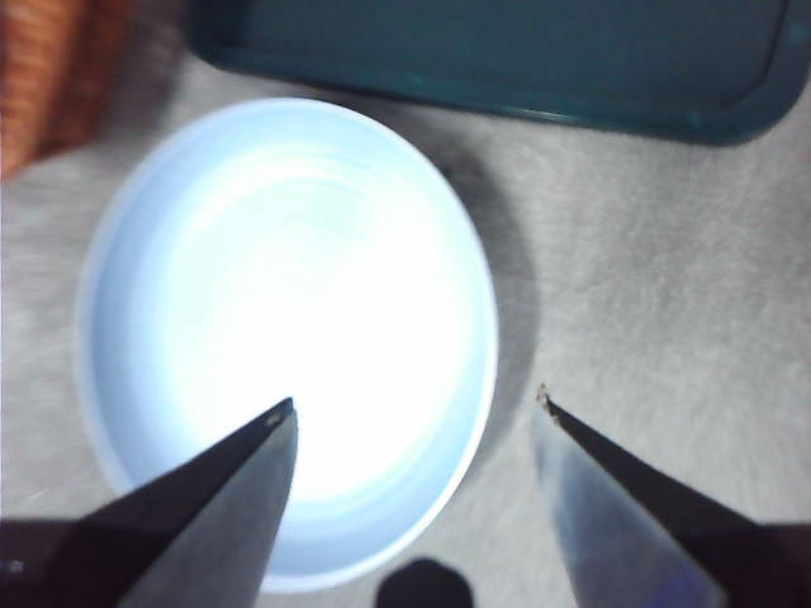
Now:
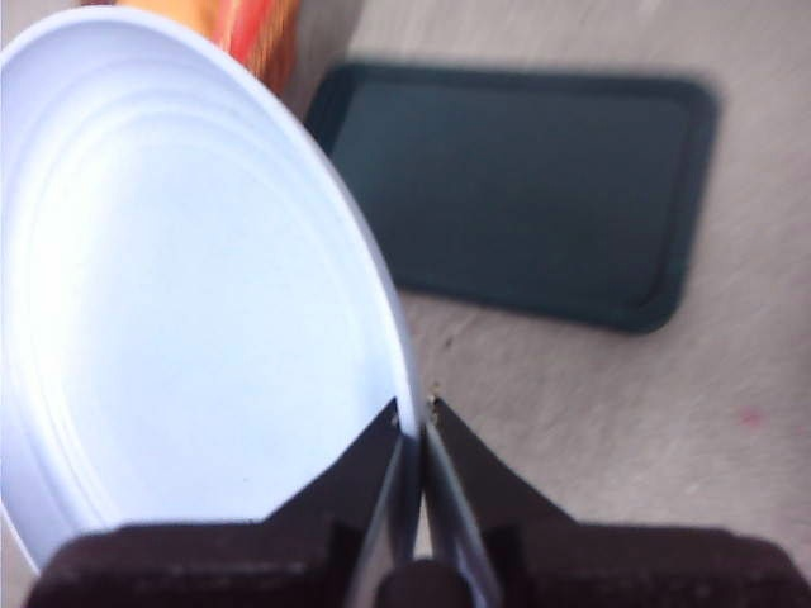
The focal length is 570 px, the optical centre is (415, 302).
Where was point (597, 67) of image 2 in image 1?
out of view
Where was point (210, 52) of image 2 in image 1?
out of view
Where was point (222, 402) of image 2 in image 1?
out of view
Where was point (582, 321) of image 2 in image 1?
[644, 129]
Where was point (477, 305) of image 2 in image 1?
[486, 115]
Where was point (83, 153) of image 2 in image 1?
out of view
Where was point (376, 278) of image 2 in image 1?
moved
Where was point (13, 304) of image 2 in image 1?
out of view
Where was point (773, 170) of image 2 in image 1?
out of view
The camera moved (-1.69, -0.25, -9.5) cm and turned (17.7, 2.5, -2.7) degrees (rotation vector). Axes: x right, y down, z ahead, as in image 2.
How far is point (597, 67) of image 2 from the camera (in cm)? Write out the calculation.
Match in image 1: out of view, so can't triangulate
Estimated depth ≈ 37.9 cm
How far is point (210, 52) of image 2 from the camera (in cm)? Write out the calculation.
Match in image 1: out of view, so can't triangulate
Estimated depth ≈ 14.3 cm
